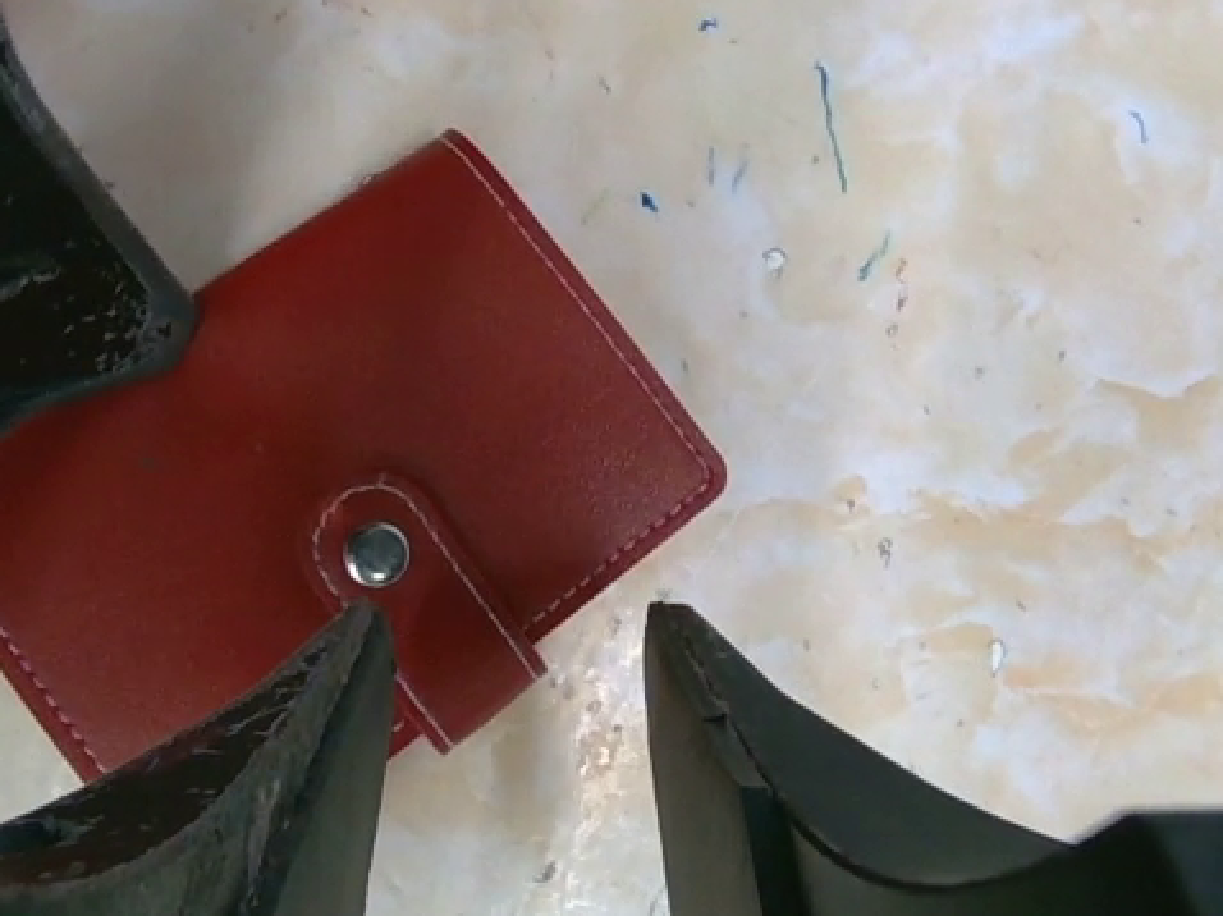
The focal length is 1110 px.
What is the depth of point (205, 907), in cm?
6.5
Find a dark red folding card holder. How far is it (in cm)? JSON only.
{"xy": [413, 387], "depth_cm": 17.6}
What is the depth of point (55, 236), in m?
0.13
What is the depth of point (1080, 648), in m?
0.21
